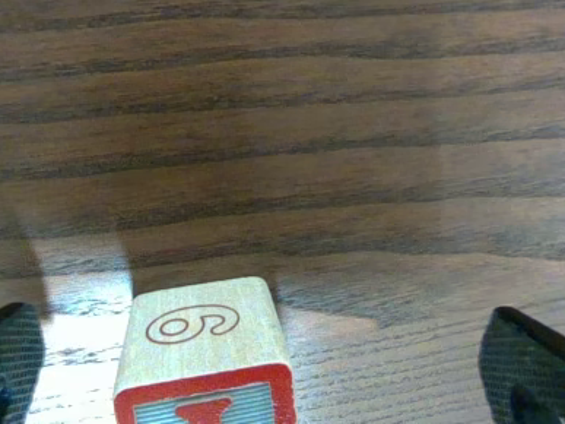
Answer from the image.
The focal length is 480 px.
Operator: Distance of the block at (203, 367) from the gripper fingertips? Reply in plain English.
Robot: Distance from the claw tips to the block at (203, 367) is estimated at 19 mm.
